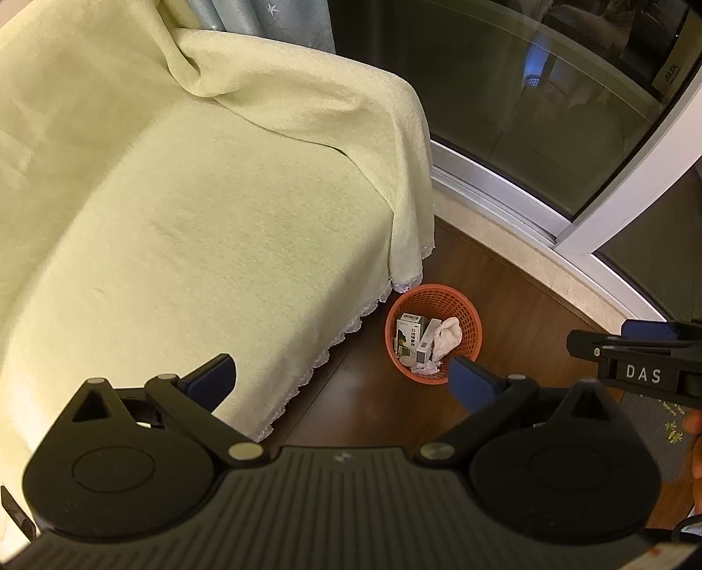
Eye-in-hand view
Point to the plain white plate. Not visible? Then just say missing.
missing

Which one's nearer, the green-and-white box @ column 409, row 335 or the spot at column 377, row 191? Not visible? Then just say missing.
The spot at column 377, row 191

